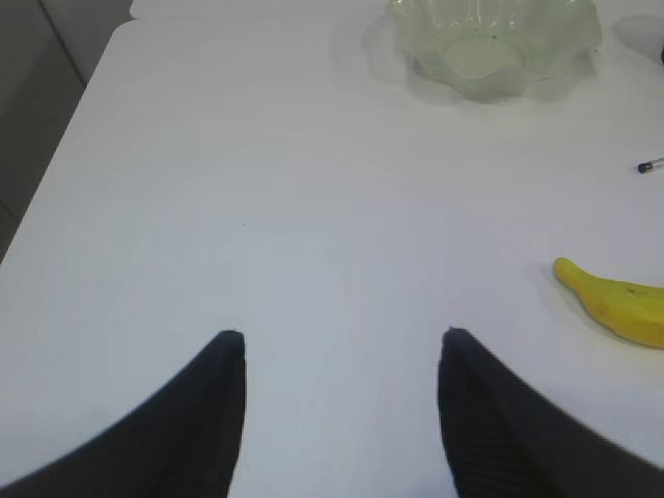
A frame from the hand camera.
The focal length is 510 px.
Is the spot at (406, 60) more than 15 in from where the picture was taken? Yes
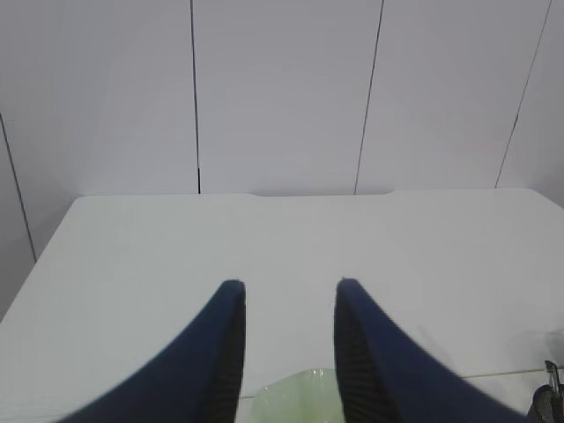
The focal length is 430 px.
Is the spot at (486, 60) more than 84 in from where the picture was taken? No
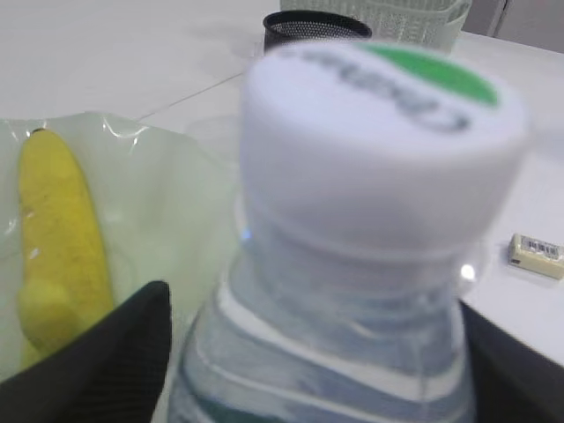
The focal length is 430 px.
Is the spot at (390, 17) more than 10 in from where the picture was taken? Yes
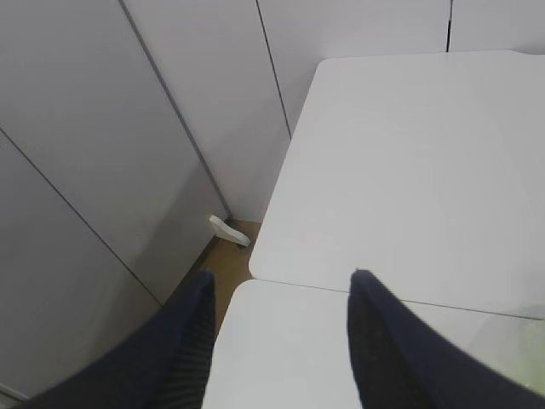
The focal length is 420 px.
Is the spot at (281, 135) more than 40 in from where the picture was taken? Yes
